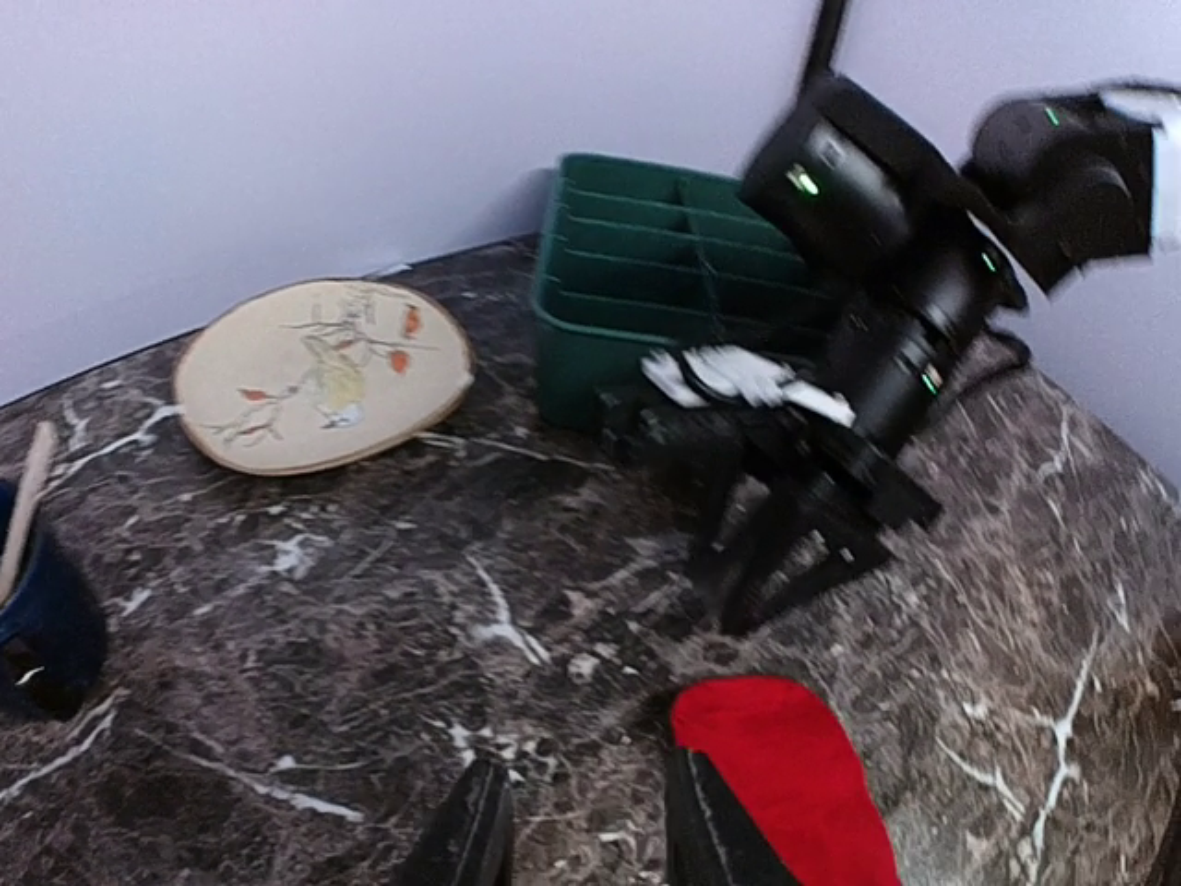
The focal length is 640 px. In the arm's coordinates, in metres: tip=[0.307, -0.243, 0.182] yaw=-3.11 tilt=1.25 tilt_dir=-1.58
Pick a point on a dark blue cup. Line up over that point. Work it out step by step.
Dark blue cup: at (50, 619)
Where the gripper would land: below the image
Error right in the image ≈ -0.211 m
Error up in the image ≈ 0.065 m
Image right, in the arm's axes = (cos(yaw), sin(yaw)) = (cos(-3.11), sin(-3.11)) = (-1.000, -0.032)
Image up, in the arm's axes = (-sin(yaw), cos(yaw)) = (0.032, -1.000)
Move = error right * image right + error up * image up = -0.211 * (-1.000, -0.032) + 0.065 * (0.032, -1.000) = (0.213, -0.058) m
Goal = tip + move = (0.307, -0.243) + (0.213, -0.058) = (0.520, -0.301) m
Distance to move = sqrt(0.213^2 + (-0.058)^2) = 0.221 m
Lined up already (within 0.02 m)? 0.221 >= 0.02, so no
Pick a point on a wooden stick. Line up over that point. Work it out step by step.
Wooden stick: at (39, 460)
Where the gripper would land: below the image
Error right in the image ≈ -0.216 m
Error up in the image ≈ 0.109 m
Image right, in the arm's axes = (cos(yaw), sin(yaw)) = (cos(-3.11), sin(-3.11)) = (-1.000, -0.032)
Image up, in the arm's axes = (-sin(yaw), cos(yaw)) = (0.032, -1.000)
Move = error right * image right + error up * image up = -0.216 * (-1.000, -0.032) + 0.109 * (0.032, -1.000) = (0.219, -0.102) m
Goal = tip + move = (0.307, -0.243) + (0.219, -0.102) = (0.526, -0.345) m
Distance to move = sqrt(0.219^2 + (-0.102)^2) = 0.242 m
Lined up already (within 0.02 m)? 0.242 >= 0.02, so no
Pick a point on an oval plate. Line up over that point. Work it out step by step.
Oval plate: at (322, 373)
Where the gripper would land: below the image
Error right in the image ≈ -0.152 m
Error up in the image ≈ 0.293 m
Image right, in the arm's axes = (cos(yaw), sin(yaw)) = (cos(-3.11), sin(-3.11)) = (-1.000, -0.032)
Image up, in the arm's axes = (-sin(yaw), cos(yaw)) = (0.032, -1.000)
Move = error right * image right + error up * image up = -0.152 * (-1.000, -0.032) + 0.293 * (0.032, -1.000) = (0.161, -0.288) m
Goal = tip + move = (0.307, -0.243) + (0.161, -0.288) = (0.468, -0.531) m
Distance to move = sqrt(0.161^2 + (-0.288)^2) = 0.330 m
Lined up already (within 0.02 m)? 0.330 >= 0.02, so no
